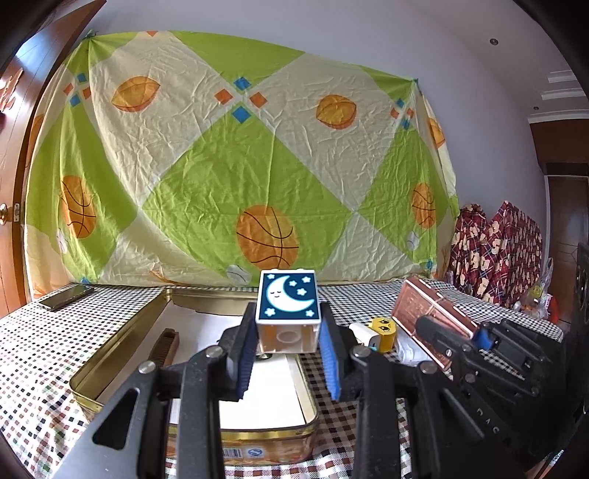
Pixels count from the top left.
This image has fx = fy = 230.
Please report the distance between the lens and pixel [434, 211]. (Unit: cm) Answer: 67.3 centimeters
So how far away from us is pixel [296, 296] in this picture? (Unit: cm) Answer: 11.3 centimeters
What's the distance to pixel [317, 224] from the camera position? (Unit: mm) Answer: 561 millimeters
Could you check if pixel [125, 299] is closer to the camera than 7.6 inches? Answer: No
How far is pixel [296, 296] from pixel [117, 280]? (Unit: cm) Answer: 53.1 centimeters
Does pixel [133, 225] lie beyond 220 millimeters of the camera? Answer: Yes
